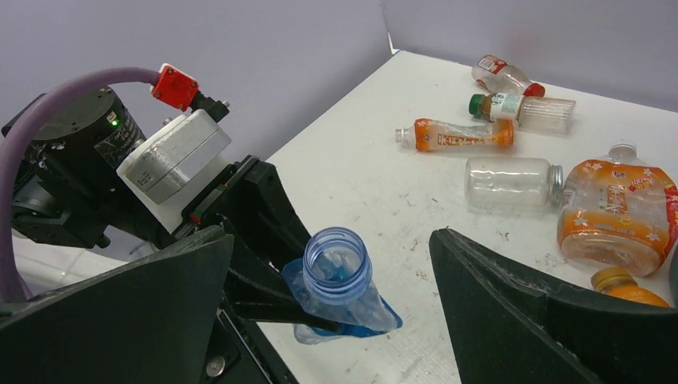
If the small orange bottle at column 613, row 282 were stacked directly on top of the blue-labelled bottle at column 321, row 286, which way would the small orange bottle at column 613, row 282 have to shift sideways in the image: right or left?
left

With image x growing to the right, if the target is the small orange bottle at column 613, row 282 and the gripper is at the blue-labelled bottle at column 321, row 286, is the error (target x minus gripper x) positive or negative?
positive

If you ran a tape measure from the lens to each object, which of the blue-labelled bottle at column 321, row 286 or the small orange bottle at column 613, row 282 would give the smaller reading?
the blue-labelled bottle

